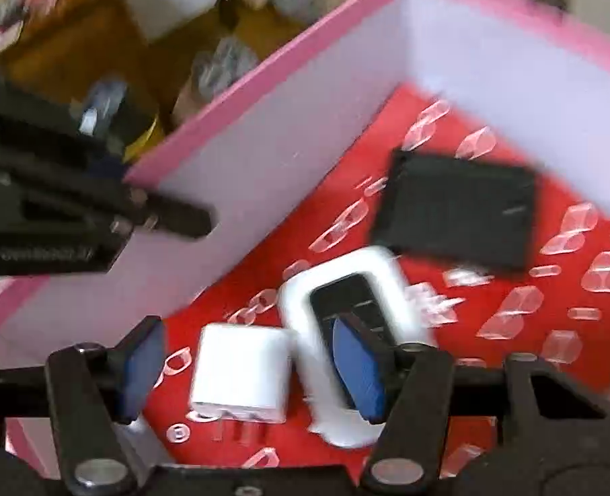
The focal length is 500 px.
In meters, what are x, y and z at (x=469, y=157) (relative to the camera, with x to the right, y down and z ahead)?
(0.096, -0.051, 0.278)

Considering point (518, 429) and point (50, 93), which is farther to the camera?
point (50, 93)

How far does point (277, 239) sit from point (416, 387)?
8.51 inches

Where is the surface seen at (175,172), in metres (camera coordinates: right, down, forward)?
(-0.059, -0.034, 0.223)

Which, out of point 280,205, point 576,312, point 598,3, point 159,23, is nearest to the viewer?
point 576,312

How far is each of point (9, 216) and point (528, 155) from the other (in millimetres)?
264

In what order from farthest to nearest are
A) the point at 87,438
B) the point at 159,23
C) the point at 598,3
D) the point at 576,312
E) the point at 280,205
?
1. the point at 159,23
2. the point at 598,3
3. the point at 280,205
4. the point at 576,312
5. the point at 87,438

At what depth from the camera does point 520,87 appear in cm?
24.4

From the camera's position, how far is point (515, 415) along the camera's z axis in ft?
0.24

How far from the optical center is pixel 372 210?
285 mm

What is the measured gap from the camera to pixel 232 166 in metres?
0.25

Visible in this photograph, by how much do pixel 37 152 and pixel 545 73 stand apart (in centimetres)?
24.5

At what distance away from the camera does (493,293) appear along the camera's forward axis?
0.795 ft

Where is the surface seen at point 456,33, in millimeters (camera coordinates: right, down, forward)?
(87, -117, 254)

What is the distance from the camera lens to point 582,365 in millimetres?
205

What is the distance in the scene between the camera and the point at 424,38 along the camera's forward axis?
27.7cm

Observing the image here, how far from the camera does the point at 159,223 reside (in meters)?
0.21

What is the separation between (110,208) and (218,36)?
4.932ft

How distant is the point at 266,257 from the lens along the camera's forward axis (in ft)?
0.95

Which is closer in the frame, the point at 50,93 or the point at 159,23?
the point at 50,93

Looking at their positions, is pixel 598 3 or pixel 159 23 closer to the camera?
pixel 598 3

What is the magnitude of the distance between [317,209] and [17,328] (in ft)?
0.59

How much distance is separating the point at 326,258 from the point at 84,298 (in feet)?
0.43
